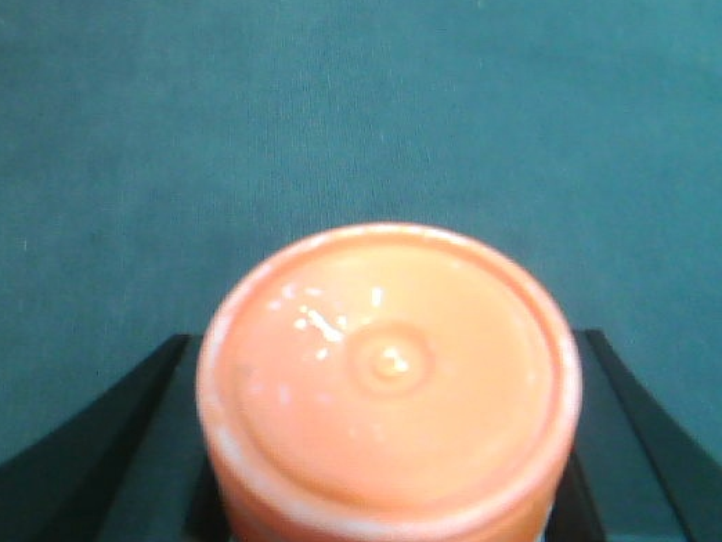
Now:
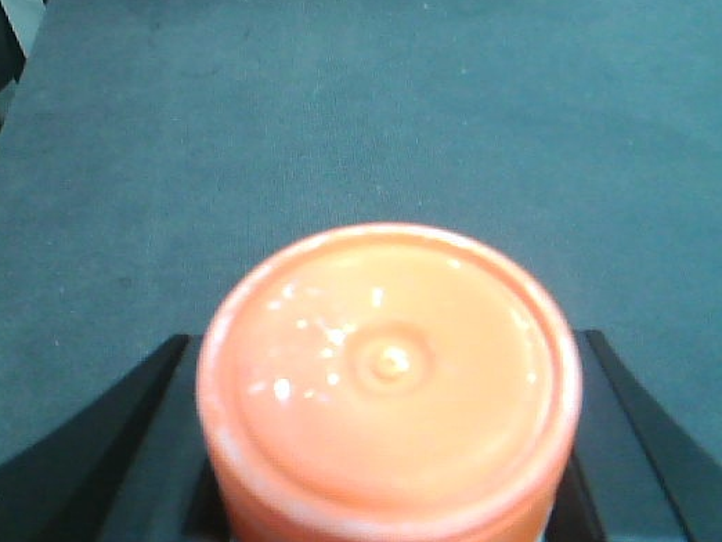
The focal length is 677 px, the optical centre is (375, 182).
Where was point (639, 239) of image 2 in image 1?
[674, 196]
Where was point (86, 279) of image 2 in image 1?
[51, 235]
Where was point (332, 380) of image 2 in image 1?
moved
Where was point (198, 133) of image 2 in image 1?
[179, 68]
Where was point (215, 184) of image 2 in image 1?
[198, 127]
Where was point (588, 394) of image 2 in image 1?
on the gripper
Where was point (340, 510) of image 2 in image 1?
moved
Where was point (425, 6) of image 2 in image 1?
out of view
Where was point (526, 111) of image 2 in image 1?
[549, 48]
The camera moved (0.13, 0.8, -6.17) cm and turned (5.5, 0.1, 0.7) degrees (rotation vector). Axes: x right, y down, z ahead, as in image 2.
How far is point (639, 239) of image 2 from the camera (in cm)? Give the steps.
Match in image 1: (674, 196)
Lens distortion: small
With the camera's turn undone = (674, 196) rotated by (-5.5, -0.1, -0.7) degrees = (675, 258)
Shift in x = 675 - 639 = 36 px
Pixels from centre = 675 - 375 = 300 px
Depth = (focal length * move right - pixels from centre * move ahead) / shift = (677 * 0.13 - 300 * (-6.17)) / 36 = (88.01 - (-1851)) / 36 = 1939.01 / 36 = 53.9 cm
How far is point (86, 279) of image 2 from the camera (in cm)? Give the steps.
Match in image 1: (51, 235)
Lens distortion: small
With the camera's turn undone = (51, 235) rotated by (-5.5, -0.1, -0.7) degrees = (47, 305)
Shift in x = 47 - 86 = -39 px
Pixels from centre = 47 - 375 = -328 px
Depth = (focal length * move right - pixels from centre * move ahead) / shift = (677 * 0.13 - (-328) * (-6.17)) / (-39) = (88.01 - 2023.76) / (-39) = -1935.75 / (-39) = 49.6 cm
